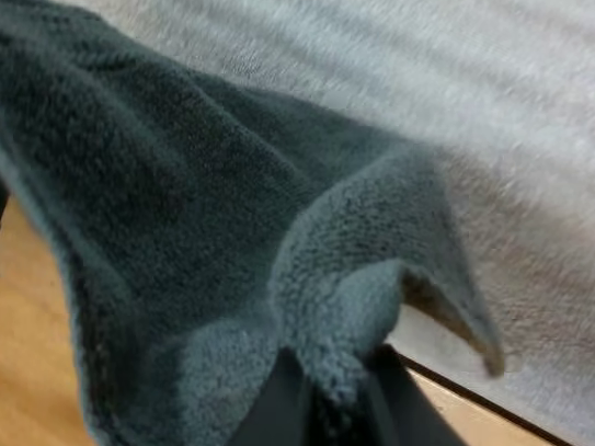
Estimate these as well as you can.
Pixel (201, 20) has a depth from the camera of 45.8 cm.
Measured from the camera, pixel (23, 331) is 51.7 cm away.
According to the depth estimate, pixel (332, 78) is 42.1 cm from the camera.
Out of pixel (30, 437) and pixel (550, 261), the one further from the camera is pixel (30, 437).
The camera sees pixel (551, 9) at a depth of 37.4 cm.
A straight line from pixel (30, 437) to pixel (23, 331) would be 8.3 cm long.
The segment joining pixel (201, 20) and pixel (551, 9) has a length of 22.3 cm.
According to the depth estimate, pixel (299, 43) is 43.0 cm from the camera.
